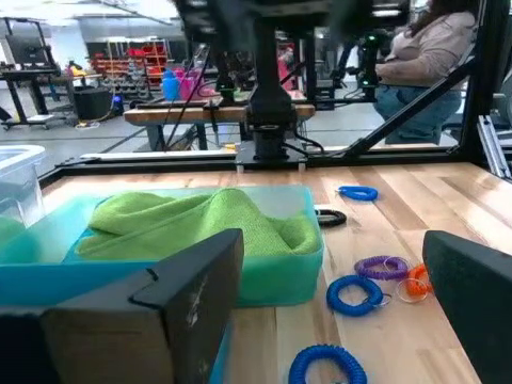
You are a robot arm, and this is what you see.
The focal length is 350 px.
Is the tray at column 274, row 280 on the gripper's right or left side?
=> Confirmed: left.
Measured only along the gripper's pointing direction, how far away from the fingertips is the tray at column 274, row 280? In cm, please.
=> I'd say 15.2 cm.
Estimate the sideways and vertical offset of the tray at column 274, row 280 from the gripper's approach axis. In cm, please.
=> You'd move 3.1 cm to the left and 10.9 cm down.
